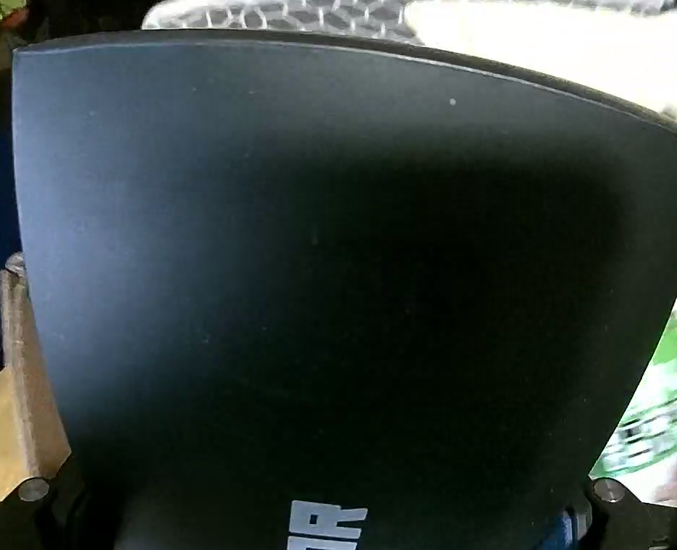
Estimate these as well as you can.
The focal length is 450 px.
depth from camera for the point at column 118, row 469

roughly 7 cm

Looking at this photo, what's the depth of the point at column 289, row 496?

roughly 7 cm

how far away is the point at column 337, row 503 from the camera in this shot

roughly 7 cm

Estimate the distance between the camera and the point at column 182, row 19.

roughly 38 cm

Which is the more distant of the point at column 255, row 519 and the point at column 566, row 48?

the point at column 566, row 48

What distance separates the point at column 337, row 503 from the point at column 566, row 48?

roughly 49 cm

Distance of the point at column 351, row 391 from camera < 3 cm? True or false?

false

